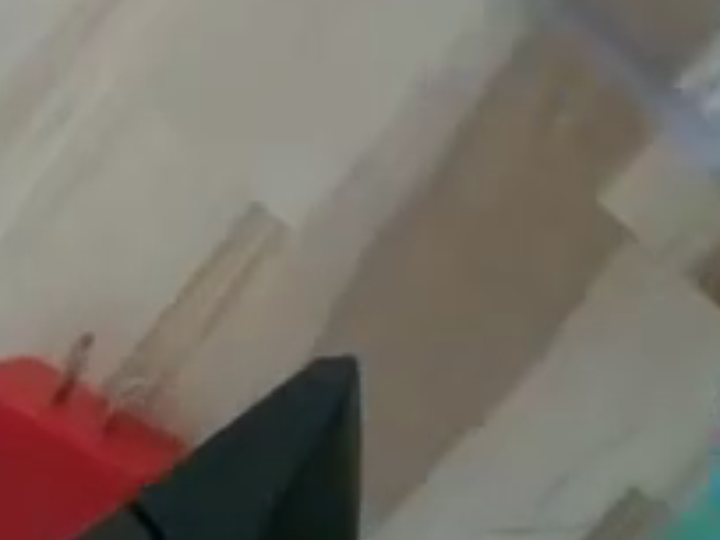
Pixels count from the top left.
1. What's the z-distance of point [368, 312] from the camera in mm?
257mm
2. what is distance of point [12, 425] to the camera
Measure in mm.
244mm
3. Depth estimate for point [114, 287], please. Measure in mm.
268mm
4. How far into the scene is point [495, 188], counting from the camera in mm?
253mm
5. From the camera's point of view, is point [54, 517] more than 200mm away? Write 1 for yes and 0 for no.
1
6. How far is point [153, 118] from me, looking through this camera in mm?
265mm
7. Checking: how far is point [439, 227] from my camera right now in mm?
254mm
